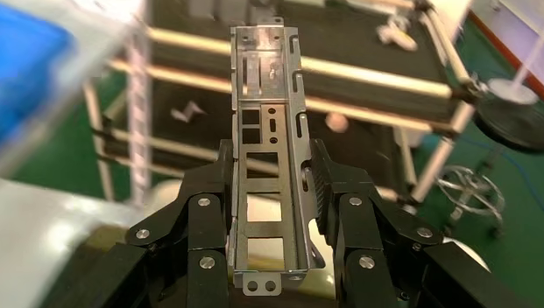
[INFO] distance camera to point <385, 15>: 174.6 cm
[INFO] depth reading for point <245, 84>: 18.9 cm
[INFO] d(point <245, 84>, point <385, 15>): 174.6 cm
